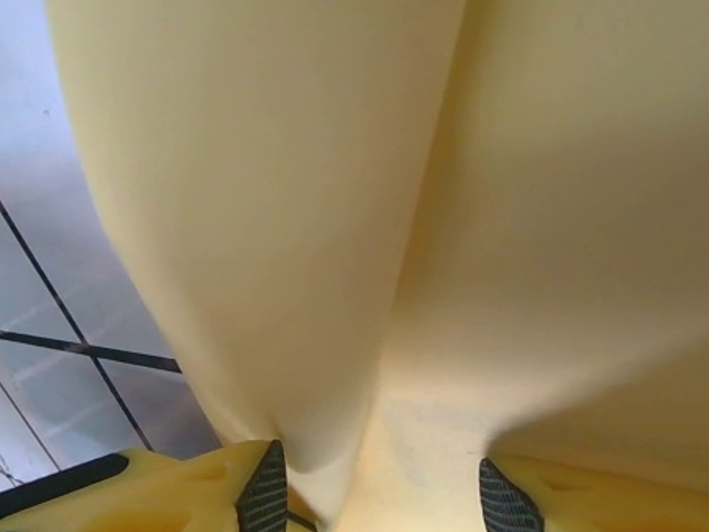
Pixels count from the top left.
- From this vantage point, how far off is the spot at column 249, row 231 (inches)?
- 3.6 in.
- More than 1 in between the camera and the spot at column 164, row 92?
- Yep.
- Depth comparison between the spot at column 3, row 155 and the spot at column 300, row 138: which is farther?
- The spot at column 3, row 155.
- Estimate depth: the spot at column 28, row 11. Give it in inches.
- 3.4 in.
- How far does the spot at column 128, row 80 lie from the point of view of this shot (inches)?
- 3.4 in.
